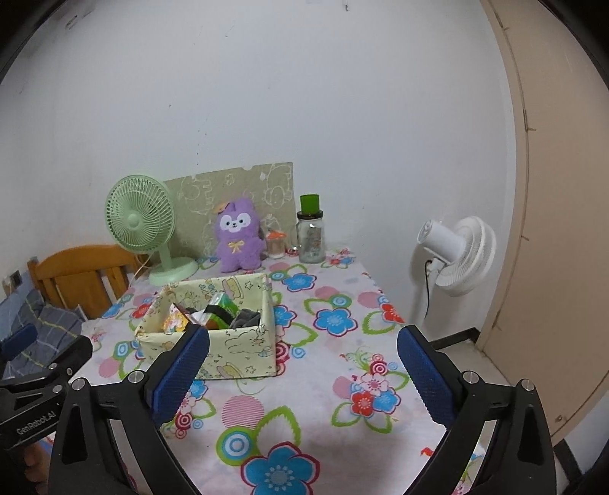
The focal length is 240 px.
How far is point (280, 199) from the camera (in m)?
0.72
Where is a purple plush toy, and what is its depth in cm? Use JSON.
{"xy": [239, 236], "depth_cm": 63.3}
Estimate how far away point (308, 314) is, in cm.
44.7
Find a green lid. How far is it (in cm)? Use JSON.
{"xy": [310, 204], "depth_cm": 60.6}
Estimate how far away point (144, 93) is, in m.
0.50
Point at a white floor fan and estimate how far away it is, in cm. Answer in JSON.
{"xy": [461, 255], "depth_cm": 63.6}
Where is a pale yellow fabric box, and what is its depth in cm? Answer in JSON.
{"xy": [244, 350], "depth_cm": 28.0}
